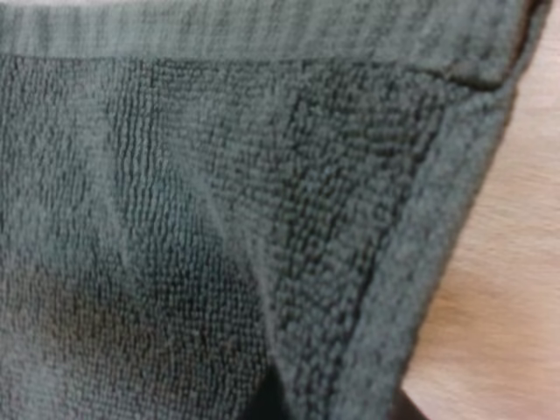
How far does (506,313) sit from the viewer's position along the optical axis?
0.191 metres

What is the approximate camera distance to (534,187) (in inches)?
7.15

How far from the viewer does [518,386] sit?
0.197 metres

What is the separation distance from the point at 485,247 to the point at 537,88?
54 mm

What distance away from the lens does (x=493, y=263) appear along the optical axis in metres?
0.186

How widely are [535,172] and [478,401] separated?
8.5cm

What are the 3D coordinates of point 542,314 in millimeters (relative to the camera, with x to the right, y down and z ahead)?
(92, 34, 192)

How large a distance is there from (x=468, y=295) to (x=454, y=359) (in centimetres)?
2.4

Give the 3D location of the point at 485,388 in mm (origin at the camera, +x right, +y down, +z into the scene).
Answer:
(73, 62, 196)

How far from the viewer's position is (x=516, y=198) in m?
0.182

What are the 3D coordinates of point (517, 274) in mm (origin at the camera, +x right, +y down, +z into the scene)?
(81, 20, 188)

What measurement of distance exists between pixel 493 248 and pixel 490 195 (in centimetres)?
2.2

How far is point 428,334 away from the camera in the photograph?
0.623 feet

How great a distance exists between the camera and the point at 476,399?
0.197 metres

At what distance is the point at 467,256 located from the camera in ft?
0.594

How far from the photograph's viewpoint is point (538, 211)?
0.184m
